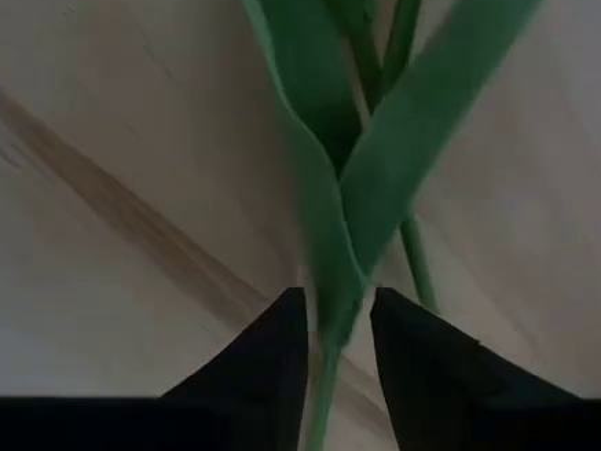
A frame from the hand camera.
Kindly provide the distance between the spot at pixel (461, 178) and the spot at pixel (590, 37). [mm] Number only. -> 42
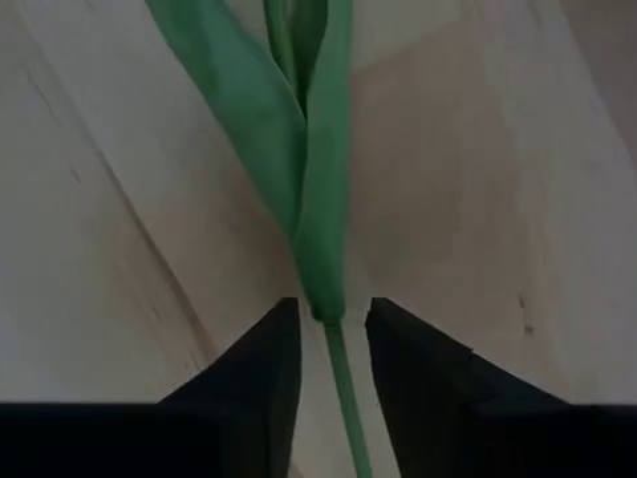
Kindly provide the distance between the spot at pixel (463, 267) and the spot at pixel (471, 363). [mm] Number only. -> 51
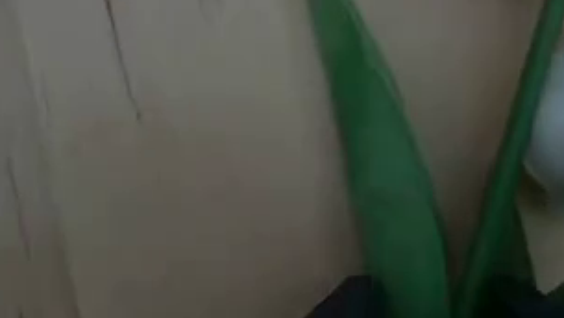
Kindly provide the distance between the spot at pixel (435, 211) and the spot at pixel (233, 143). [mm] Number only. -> 38
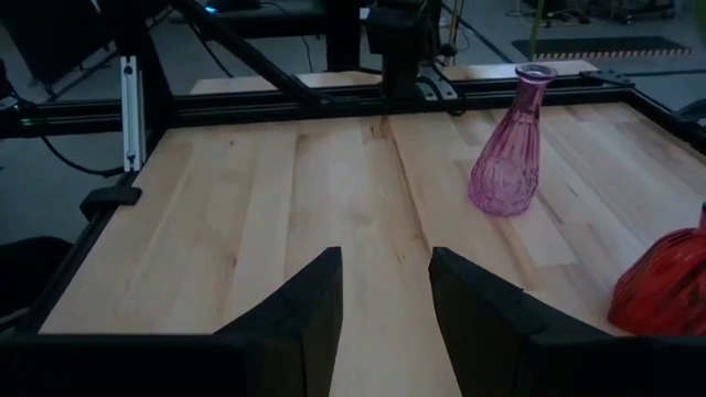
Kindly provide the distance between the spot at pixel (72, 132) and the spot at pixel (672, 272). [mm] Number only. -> 709
